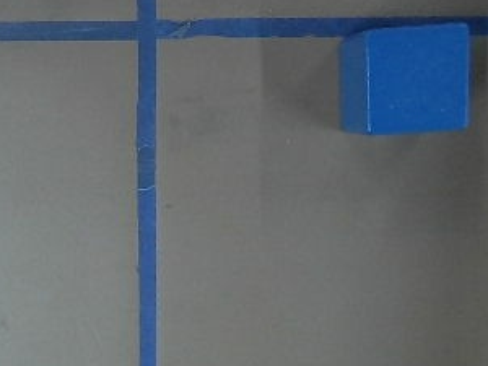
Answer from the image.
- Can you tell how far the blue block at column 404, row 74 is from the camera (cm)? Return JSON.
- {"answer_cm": 35.7}
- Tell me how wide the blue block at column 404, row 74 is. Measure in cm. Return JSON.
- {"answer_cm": 6.2}
